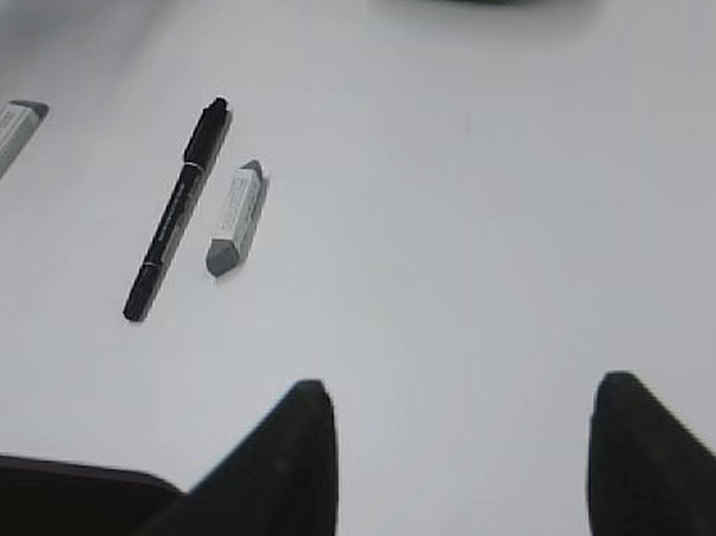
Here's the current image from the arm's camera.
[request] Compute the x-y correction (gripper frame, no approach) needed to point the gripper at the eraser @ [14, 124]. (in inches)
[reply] Go 9.2 in to the left and 1.6 in down.
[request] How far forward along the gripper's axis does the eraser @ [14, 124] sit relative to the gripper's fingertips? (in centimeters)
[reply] That'd be 34.2 cm.
